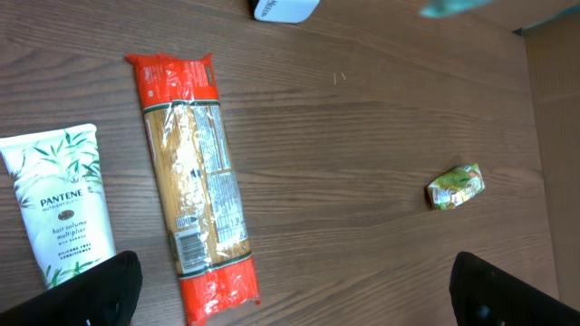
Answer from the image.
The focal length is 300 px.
Q1. Measure how far the white barcode scanner near (x=294, y=13) is from the gripper's fingertips. Report lengths in cm. Tell me briefly.
A1. Estimated at 39.8 cm.

Q2. Measure how far the tube near (x=51, y=158) is from the gripper's fingertips. Report lengths in cm. Tell me briefly.
A2. Estimated at 28.1 cm.

